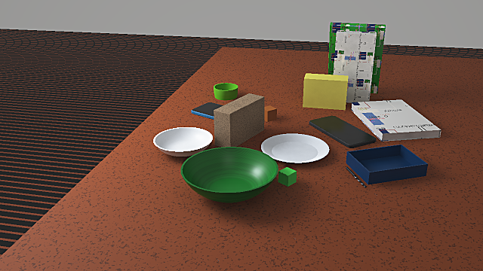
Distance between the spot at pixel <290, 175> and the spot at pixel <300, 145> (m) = 0.158
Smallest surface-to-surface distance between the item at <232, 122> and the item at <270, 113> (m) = 0.043
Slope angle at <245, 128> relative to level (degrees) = 90
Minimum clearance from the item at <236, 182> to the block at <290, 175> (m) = 0.016
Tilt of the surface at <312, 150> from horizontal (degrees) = 1
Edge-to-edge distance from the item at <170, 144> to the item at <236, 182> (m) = 0.048
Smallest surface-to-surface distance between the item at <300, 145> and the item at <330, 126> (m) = 0.039
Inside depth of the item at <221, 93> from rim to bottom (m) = 0.024
